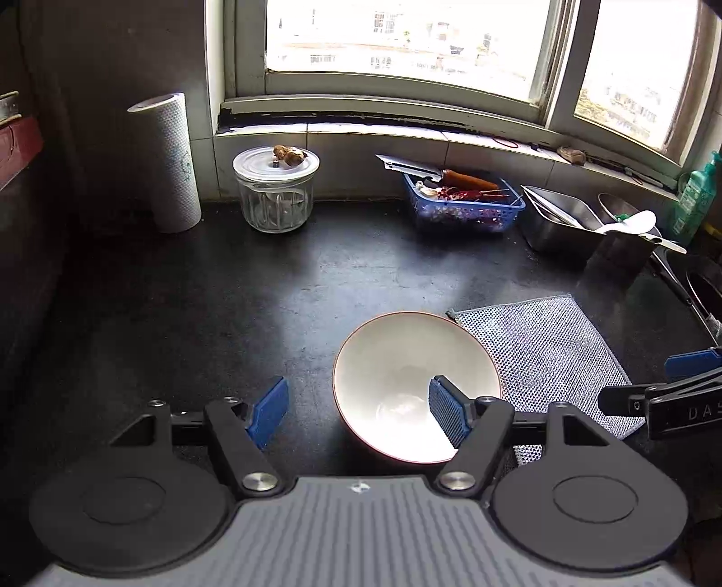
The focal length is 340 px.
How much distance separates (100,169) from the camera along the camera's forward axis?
33.1 centimetres

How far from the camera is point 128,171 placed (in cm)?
33.5

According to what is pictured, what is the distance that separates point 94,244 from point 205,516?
1.592 ft

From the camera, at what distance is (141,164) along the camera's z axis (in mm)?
317

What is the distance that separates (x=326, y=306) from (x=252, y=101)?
32.0 centimetres

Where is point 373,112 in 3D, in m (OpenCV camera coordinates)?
(0.022, -0.274, 0.440)

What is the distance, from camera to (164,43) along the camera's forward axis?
0.872 feet

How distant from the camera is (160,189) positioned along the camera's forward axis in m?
0.346

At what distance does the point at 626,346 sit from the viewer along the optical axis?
0.320m

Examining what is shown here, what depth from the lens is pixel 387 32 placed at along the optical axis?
40.3 cm

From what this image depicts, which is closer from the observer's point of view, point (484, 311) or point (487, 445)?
point (487, 445)

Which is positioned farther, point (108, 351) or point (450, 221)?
point (450, 221)

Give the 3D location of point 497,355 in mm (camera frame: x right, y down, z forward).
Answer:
(131, 52, 297)

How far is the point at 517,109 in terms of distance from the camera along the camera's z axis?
0.480 m

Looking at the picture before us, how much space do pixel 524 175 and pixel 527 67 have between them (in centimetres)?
22.5

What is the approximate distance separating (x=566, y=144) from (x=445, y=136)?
261 mm

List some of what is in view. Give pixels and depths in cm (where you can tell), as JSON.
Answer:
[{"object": "glass jar", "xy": [275, 189]}, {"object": "white bowl", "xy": [406, 366], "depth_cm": 24.7}, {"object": "paper towel roll", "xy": [174, 162], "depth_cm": 33.1}, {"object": "blue basket", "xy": [465, 207], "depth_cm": 39.3}]

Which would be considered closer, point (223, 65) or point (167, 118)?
point (167, 118)
